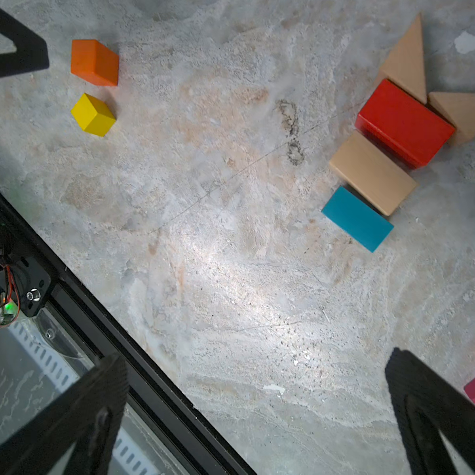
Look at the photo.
In a NumPy image array indexed as img[row, col] with row 0 at the top, is the row index of the red bar near (404, 121) larger than that of the teal bar near (356, 217)?
Answer: no
In top-left-origin pixel coordinates, is the y of the red bar near (404, 121) minus the y of the teal bar near (356, 217) negative or positive?
Answer: negative
Would a person facing the camera need to reach to their right to get the red bar near (404, 121)?
Answer: no
